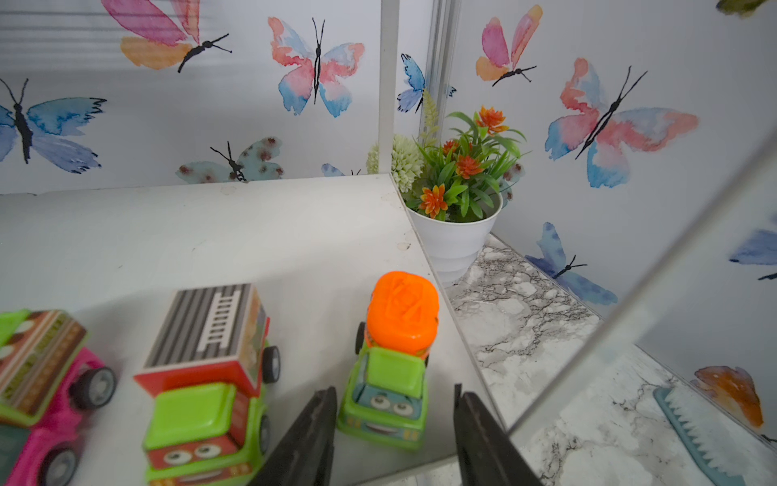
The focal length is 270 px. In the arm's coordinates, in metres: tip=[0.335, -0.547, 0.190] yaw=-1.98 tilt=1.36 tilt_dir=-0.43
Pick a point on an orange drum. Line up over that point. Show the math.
Orange drum: at (403, 312)
Spot straight below the gripper: (392, 401)
Offset right in the image ≈ 0.001 m
Offset up in the image ≈ 0.016 m
Image right, in the arm's axes = (cos(yaw), sin(yaw)) = (cos(-1.98), sin(-1.98)) = (-0.398, -0.917)
Image up, in the arm's axes = (-sin(yaw), cos(yaw)) = (0.917, -0.398)
Move = offset right × image right + offset up × image up = 0.001 × (-0.398, -0.917) + 0.016 × (0.917, -0.398) = (0.014, -0.007) m
New position = tip + move = (0.335, -0.547) + (0.014, -0.007) = (0.349, -0.554) m
Length of the move = √(0.014² + (-0.007)²) = 0.016 m
Lined up to begin with (within 0.02 m)? 0.016 < 0.02, so yes
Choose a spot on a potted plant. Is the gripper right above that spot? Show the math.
Potted plant: at (456, 227)
Spot straight below the gripper: (392, 401)
Offset right in the image ≈ 0.068 m
Offset up in the image ≈ 0.172 m
Image right, in the arm's axes = (cos(yaw), sin(yaw)) = (cos(-1.98), sin(-1.98)) = (-0.398, -0.917)
Image up, in the arm's axes = (-sin(yaw), cos(yaw)) = (0.917, -0.398)
Move = offset right × image right + offset up × image up = 0.068 × (-0.398, -0.917) + 0.172 × (0.917, -0.398) = (0.131, -0.131) m
New position = tip + move = (0.335, -0.547) + (0.131, -0.131) = (0.466, -0.678) m
Length of the move = √(0.131² + (-0.131)²) = 0.185 m
Lined up (within 0.02 m)? 0.185 ≥ 0.02, so no
